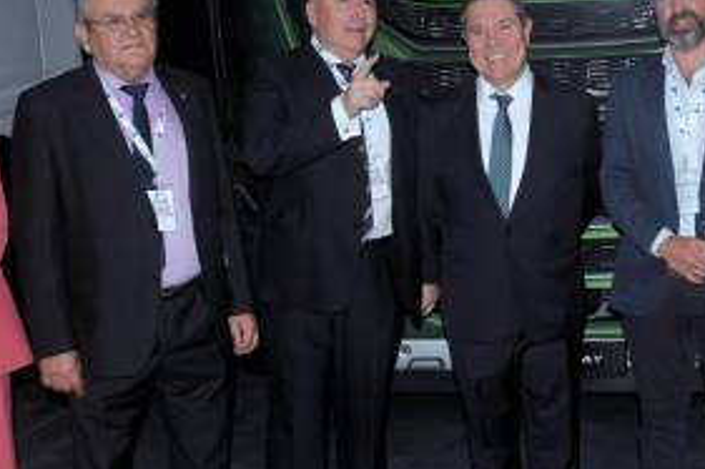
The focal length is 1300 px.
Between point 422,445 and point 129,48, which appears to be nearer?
point 129,48

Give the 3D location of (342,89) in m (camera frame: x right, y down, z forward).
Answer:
(-0.02, -0.38, 3.40)

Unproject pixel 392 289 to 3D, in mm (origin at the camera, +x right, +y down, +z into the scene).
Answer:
(110, 151, 3541)

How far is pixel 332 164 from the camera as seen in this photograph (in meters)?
3.41

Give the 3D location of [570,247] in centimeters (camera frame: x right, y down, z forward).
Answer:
(59, 3, 350)

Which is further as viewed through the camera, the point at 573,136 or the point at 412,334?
the point at 412,334

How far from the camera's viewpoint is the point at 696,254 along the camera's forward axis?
328 centimetres

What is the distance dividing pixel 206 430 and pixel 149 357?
12.0 inches

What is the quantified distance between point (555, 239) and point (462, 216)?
0.26 meters

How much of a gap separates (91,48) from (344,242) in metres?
0.80

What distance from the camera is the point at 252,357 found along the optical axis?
453cm

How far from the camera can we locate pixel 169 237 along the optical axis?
10.8 ft

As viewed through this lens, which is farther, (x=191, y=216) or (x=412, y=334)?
(x=412, y=334)

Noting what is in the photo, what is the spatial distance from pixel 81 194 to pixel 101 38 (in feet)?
1.24

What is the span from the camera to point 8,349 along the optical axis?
3225mm

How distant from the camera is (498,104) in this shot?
347 centimetres

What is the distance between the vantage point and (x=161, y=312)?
10.8 feet

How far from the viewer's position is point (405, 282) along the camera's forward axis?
3.54 meters

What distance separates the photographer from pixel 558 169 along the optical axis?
11.3ft

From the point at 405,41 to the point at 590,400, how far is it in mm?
1904

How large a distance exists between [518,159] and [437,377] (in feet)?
3.67
